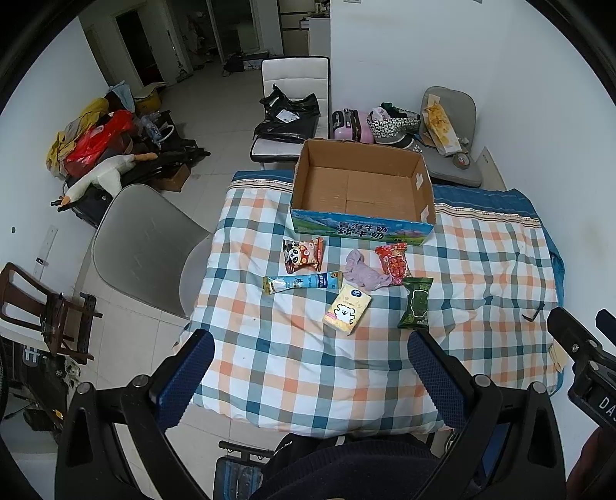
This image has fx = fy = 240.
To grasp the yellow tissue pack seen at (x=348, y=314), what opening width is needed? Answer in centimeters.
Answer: Just about 6.6 centimeters.
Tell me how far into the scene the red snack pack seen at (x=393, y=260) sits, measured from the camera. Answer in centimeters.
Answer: The camera is 55.2 centimeters from the red snack pack seen at (x=393, y=260).
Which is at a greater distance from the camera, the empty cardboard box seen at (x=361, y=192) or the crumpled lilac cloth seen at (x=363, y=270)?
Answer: The empty cardboard box is more distant.
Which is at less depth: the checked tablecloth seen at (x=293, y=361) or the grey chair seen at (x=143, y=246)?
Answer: I'd say the checked tablecloth.
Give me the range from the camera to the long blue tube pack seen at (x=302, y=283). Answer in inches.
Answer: The long blue tube pack seen at (x=302, y=283) sits about 21.2 inches away.
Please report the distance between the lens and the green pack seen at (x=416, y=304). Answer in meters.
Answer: Looks like 0.486 meters.
